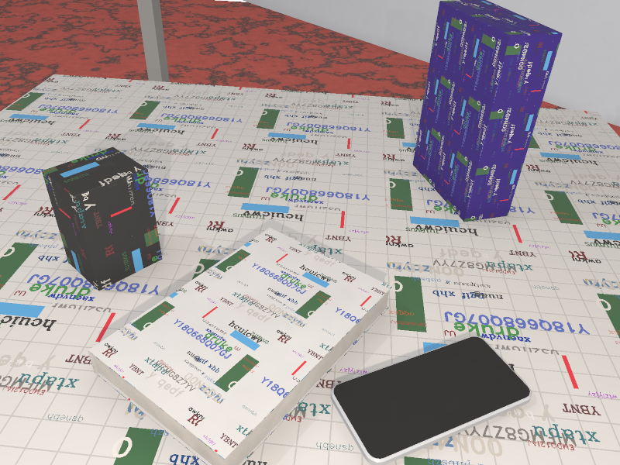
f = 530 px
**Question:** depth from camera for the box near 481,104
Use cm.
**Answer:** 59.1 cm.

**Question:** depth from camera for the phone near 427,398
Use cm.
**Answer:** 43.4 cm.

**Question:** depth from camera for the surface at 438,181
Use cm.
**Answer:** 71.0 cm.

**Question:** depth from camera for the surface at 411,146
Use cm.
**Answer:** 82.7 cm.

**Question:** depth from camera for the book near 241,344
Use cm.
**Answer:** 44.8 cm.

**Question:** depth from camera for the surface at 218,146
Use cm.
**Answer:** 80.7 cm.

